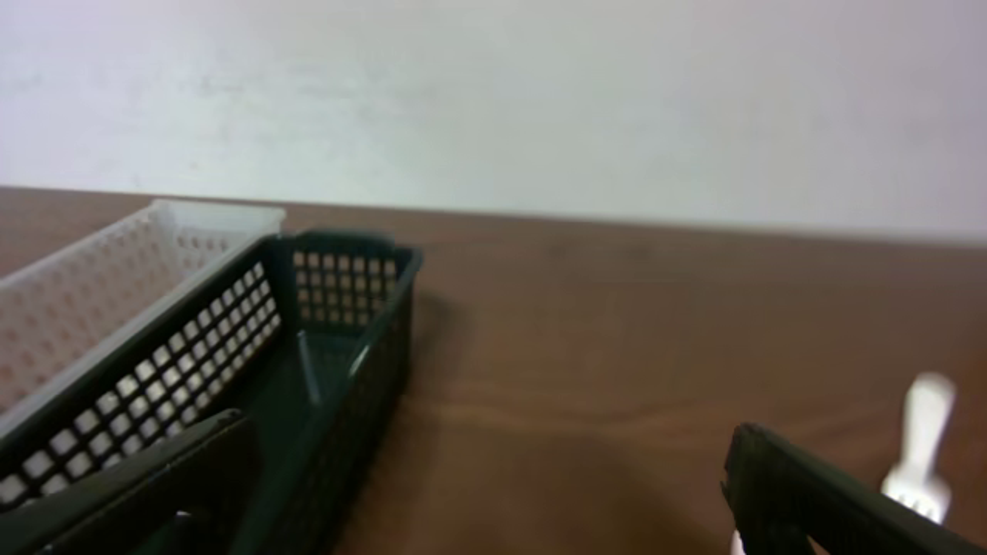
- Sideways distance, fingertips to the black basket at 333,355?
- Left: 12.0 cm.
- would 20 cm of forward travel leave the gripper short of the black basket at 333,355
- Yep.
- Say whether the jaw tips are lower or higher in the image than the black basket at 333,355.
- Lower.
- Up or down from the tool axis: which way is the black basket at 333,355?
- Down.
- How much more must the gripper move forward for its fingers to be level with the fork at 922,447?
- Around 17.1 cm.
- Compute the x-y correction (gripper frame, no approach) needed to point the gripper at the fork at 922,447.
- Right: 27.4 cm / down: 15.9 cm.
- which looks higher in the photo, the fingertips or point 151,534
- The fingertips.
